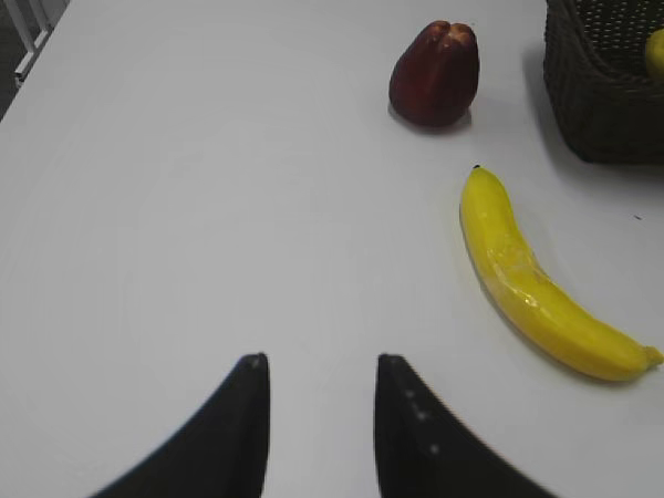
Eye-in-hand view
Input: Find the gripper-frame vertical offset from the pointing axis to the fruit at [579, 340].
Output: Down 8.9 cm
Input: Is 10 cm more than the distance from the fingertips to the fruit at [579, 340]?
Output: No
